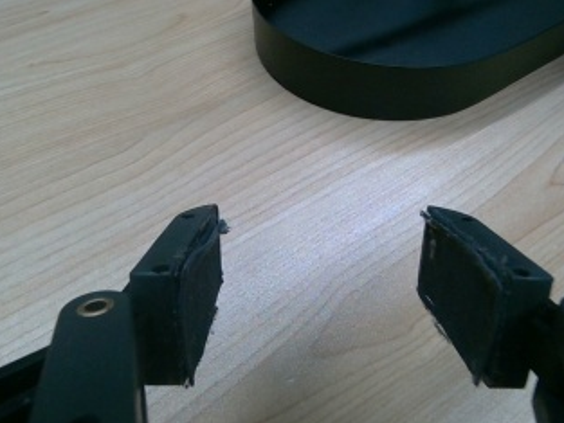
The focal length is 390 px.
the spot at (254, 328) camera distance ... 5.4 inches
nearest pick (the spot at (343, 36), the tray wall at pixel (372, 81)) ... the tray wall at pixel (372, 81)
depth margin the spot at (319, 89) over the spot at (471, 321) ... 4.5 inches
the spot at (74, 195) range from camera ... 6.8 inches
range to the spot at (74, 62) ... 9.0 inches
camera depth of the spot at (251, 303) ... 5.6 inches
